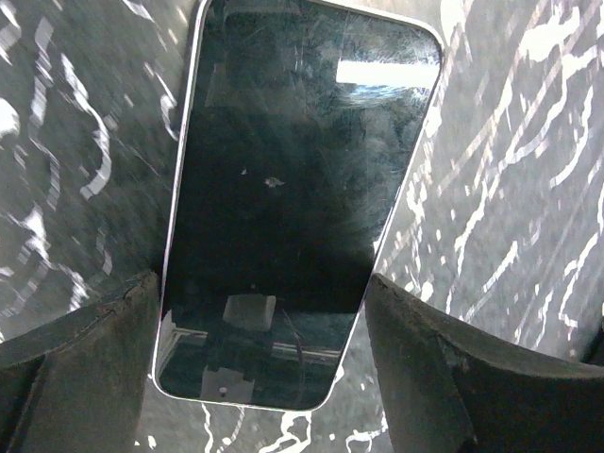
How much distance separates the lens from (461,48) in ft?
0.47

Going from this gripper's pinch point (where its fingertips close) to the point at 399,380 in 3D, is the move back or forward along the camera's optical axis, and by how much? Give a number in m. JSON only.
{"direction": "back", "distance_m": 0.038}

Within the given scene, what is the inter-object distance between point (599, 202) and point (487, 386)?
0.18 meters

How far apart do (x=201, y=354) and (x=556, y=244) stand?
0.18 meters

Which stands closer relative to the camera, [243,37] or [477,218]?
[243,37]

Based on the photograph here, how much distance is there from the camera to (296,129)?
128 mm

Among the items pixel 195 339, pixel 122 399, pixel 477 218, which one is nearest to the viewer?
pixel 122 399

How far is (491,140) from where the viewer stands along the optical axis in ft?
0.54

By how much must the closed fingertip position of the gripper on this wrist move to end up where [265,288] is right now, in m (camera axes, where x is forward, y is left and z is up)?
(0.002, -0.001, -0.004)

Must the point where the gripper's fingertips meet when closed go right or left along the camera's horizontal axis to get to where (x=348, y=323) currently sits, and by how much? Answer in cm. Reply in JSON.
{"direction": "right", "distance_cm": 3.3}

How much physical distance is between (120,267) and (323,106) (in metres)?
0.09

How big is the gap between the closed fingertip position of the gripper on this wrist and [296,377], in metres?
0.05

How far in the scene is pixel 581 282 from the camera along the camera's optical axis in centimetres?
23.0

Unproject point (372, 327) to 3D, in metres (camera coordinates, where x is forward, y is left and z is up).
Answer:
(0.137, -0.023, -0.033)

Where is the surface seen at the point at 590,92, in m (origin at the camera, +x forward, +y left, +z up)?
(0.170, -0.114, 0.053)

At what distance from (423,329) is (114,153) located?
0.10 metres

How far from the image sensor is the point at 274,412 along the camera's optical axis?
0.665ft

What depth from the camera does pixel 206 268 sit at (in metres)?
0.14

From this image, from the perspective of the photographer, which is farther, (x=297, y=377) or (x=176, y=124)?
(x=297, y=377)

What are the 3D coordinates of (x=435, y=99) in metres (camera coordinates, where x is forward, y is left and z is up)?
(0.148, -0.047, 0.045)

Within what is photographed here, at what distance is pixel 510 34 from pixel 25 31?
0.15 m

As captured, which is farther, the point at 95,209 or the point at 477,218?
the point at 477,218

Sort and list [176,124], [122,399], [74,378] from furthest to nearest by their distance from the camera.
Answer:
[176,124]
[122,399]
[74,378]

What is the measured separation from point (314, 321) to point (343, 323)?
12 millimetres

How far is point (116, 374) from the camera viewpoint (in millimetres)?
98

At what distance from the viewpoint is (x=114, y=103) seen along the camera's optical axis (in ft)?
0.38

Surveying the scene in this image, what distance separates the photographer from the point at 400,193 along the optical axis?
0.16 metres
